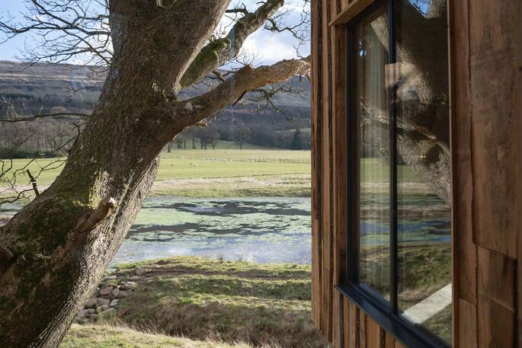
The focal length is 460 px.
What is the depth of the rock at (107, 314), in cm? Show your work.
Endpoints: (98, 316), (116, 311)
Actual span ≈ 37.8 cm
Span in pixels = √((116 - 98)² + (316 - 311)²) = 19 px
Distance = focal length × actual span / span in pixels = 460 × 37.8 / 19 = 915.2 cm
